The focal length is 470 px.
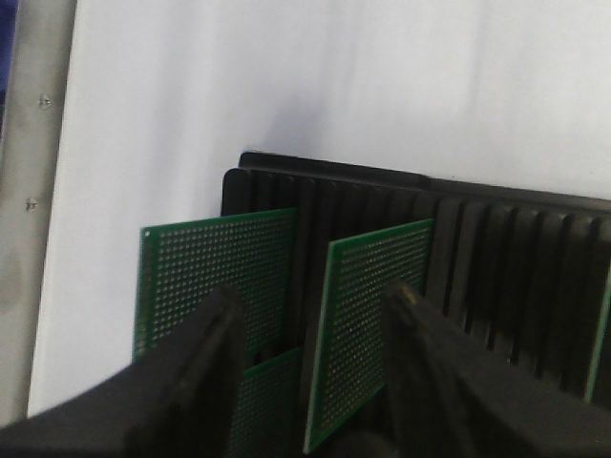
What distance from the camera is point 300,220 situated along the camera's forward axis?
0.658ft

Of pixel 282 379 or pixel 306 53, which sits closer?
pixel 282 379

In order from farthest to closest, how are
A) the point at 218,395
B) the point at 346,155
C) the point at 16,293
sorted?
the point at 16,293, the point at 346,155, the point at 218,395

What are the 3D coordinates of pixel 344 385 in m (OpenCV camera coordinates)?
(0.012, 0.054, 0.143)

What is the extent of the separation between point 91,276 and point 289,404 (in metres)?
0.137

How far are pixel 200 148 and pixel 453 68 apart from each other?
0.435ft

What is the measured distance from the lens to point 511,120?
212mm

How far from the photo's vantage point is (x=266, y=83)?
241 millimetres

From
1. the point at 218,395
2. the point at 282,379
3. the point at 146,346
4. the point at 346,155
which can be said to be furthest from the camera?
the point at 346,155

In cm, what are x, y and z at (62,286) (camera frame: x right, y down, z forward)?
(-14.0, 4.5, 27.0)

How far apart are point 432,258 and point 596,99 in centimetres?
10.1

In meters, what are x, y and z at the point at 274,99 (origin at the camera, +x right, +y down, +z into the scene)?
(-0.016, -0.055, 0.240)

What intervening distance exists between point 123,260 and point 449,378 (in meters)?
0.219

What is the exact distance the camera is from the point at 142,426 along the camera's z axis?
61 mm

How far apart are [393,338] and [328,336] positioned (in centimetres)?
2.5

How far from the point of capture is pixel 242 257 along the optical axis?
0.176m

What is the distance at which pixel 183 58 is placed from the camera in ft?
0.826

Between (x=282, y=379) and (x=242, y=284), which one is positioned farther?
(x=282, y=379)

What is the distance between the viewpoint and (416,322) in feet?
0.332

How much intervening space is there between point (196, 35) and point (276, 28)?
0.045 meters

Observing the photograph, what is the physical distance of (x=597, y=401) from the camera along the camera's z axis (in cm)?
17.8

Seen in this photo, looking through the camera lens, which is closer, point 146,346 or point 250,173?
point 146,346

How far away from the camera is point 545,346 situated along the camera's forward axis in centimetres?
18.1
